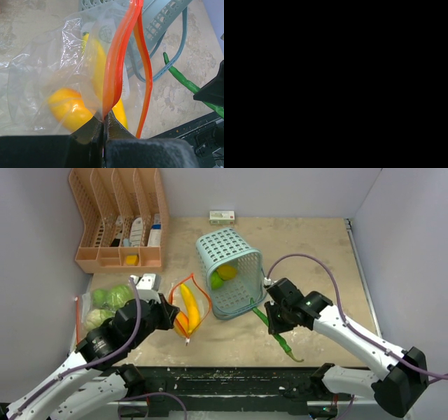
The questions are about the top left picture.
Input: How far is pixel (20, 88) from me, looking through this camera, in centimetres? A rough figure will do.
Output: 31 cm
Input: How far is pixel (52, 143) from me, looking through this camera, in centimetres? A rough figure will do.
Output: 3 cm
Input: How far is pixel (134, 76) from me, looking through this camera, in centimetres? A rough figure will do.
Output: 43 cm
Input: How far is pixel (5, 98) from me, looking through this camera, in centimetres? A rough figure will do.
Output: 30 cm
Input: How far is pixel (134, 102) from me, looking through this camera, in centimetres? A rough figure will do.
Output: 41 cm
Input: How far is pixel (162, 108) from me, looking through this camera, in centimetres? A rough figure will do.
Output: 45 cm
